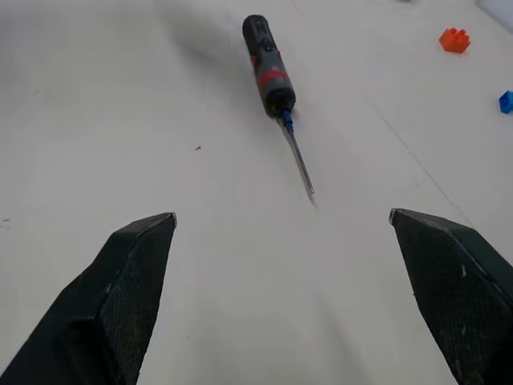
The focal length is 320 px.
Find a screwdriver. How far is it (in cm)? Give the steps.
Location: (275, 86)
Edges: (266, 110), (295, 99)
Size in pixels = √((295 − 266)² + (110 − 99)²) = 31 px
Actual size ≈ 3.1 cm
Depth = focal length × actual size / size in pixels = 320 × 3.1 / 31 = 32.0 cm
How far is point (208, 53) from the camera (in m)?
0.365
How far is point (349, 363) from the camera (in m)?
0.204
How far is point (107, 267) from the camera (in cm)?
6.5
